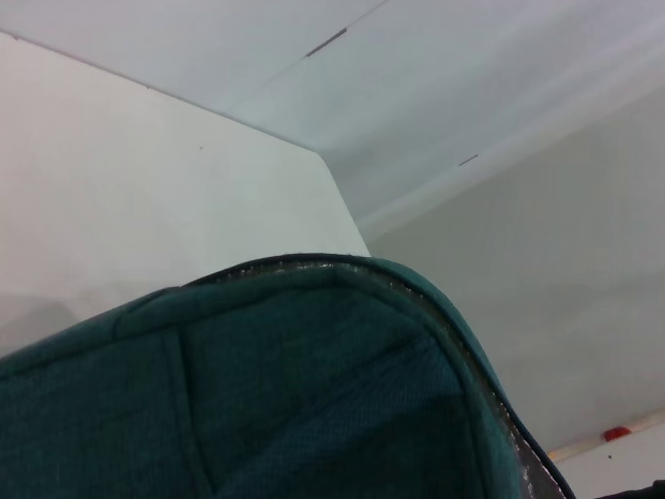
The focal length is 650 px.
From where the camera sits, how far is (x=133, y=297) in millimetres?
392

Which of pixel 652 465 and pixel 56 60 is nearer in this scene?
pixel 56 60

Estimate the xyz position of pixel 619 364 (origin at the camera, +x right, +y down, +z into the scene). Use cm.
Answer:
(60.4, 24.3, 139.2)

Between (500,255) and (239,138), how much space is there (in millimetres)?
918

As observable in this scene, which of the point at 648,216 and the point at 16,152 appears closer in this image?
the point at 16,152

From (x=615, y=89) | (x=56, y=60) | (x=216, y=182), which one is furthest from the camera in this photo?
(x=615, y=89)

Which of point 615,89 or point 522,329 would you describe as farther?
point 522,329

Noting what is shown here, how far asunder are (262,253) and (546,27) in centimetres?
44.6

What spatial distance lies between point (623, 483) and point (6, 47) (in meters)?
1.396

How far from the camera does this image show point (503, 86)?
2.922 feet

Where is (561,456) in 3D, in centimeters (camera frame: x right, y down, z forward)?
(49.9, 45.3, 143.9)

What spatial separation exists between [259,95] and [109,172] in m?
0.225

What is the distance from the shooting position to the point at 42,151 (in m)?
0.378

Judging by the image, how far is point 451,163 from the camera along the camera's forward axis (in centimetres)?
116.4

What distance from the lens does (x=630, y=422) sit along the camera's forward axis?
55.17 inches

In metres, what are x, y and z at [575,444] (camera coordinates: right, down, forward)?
(0.529, 0.426, 1.437)

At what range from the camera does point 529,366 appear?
1431 millimetres

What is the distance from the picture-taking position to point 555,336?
1.413 metres

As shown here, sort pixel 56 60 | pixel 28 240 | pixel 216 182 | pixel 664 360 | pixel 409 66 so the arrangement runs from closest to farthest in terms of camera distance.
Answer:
pixel 28 240, pixel 56 60, pixel 216 182, pixel 409 66, pixel 664 360

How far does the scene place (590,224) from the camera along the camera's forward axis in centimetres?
137.4

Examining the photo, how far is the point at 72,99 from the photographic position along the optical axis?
1.397ft

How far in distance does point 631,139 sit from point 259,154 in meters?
0.974

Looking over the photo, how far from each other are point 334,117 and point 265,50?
210 millimetres
